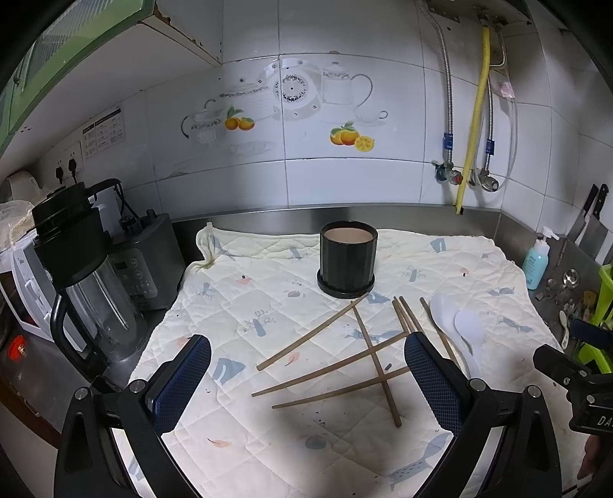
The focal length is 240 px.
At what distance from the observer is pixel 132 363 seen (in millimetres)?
299

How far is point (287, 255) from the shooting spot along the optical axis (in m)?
0.550

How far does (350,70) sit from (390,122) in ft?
0.491

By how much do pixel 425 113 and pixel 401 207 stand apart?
0.249 meters

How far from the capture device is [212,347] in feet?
1.093

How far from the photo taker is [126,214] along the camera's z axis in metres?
0.501

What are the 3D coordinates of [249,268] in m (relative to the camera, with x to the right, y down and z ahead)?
(-0.128, 0.005, 0.520)

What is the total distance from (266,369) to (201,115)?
0.517 m

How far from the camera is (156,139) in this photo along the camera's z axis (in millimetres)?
417

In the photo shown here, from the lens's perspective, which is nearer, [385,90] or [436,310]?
[436,310]

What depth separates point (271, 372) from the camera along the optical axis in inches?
11.74

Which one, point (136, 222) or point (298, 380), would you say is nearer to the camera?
point (298, 380)

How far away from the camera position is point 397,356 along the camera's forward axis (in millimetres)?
309

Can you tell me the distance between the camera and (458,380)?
6.7cm

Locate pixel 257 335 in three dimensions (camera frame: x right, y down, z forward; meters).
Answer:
(-0.078, 0.110, 0.357)

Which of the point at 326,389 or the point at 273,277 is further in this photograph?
the point at 273,277

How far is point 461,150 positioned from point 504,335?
1.494ft

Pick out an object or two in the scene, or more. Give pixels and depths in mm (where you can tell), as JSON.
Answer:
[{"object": "grey appliance", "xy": [142, 261], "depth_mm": 347}, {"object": "blender jug", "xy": [84, 276]}]
